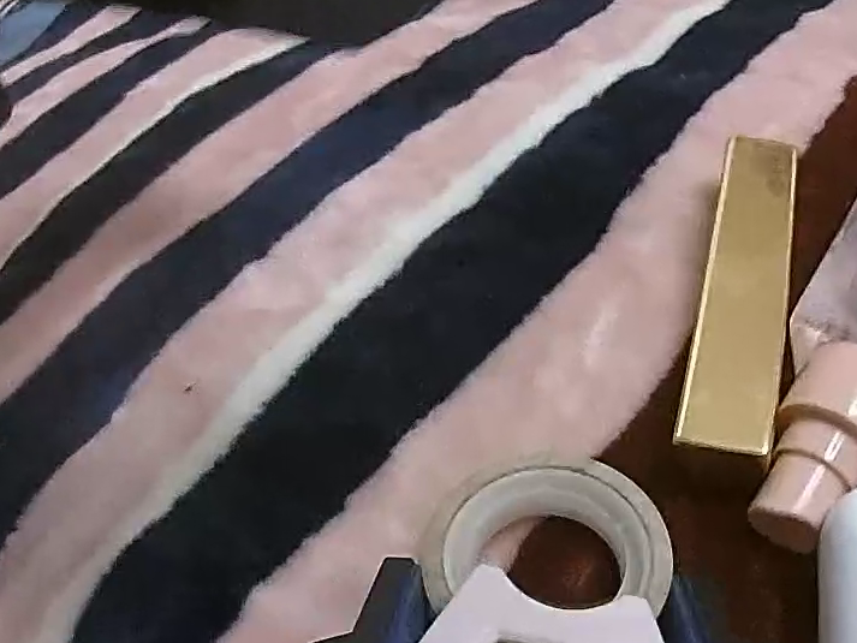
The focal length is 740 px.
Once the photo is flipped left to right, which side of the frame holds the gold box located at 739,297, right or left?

Left.

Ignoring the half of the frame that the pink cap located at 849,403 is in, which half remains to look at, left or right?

Left.

